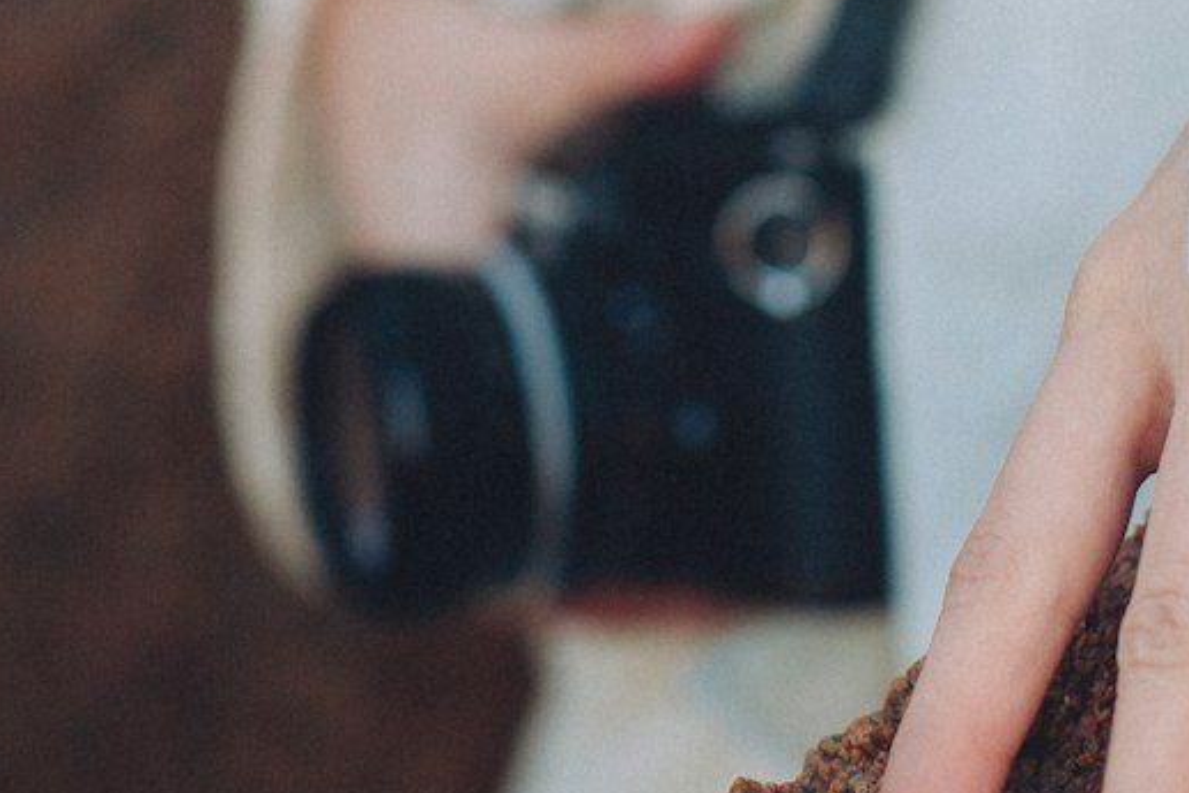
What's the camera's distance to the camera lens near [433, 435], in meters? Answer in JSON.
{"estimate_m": 0.46}
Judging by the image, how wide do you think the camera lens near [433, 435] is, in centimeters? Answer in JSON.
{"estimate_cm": 6}
